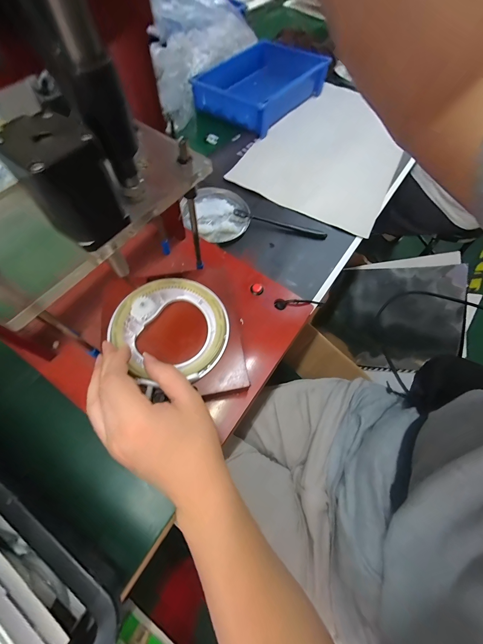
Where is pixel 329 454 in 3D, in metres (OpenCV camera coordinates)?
(0.140, 0.211, 0.413)

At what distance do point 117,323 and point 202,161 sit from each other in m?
0.191

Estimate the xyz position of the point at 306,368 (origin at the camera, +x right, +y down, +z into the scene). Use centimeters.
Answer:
(21.7, 15.4, 86.0)

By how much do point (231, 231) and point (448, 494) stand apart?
1.453 ft

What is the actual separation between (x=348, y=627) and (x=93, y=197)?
55.5 centimetres

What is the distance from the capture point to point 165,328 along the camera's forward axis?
1.025 feet

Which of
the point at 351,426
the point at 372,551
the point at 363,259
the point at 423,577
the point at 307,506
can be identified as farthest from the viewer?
the point at 363,259

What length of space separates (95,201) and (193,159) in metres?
0.107

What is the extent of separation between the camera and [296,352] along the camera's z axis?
0.861 metres

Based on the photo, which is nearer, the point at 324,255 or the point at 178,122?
the point at 324,255

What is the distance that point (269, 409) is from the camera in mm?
487

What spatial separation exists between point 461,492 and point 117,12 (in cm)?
44.7

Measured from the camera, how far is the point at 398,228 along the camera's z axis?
926 mm

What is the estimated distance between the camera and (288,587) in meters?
0.247

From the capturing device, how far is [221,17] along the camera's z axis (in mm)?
641

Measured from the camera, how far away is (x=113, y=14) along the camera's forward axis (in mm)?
186

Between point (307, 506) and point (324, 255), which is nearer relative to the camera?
point (307, 506)

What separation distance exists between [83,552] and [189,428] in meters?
0.186

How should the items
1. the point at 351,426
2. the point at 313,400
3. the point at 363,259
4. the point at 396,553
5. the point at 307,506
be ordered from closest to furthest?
the point at 396,553, the point at 307,506, the point at 351,426, the point at 313,400, the point at 363,259

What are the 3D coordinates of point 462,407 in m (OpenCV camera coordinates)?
(0.232, 0.090, 0.271)

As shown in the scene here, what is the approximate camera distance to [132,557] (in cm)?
28.6

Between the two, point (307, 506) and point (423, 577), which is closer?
point (423, 577)

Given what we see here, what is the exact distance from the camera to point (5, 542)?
0.740 feet
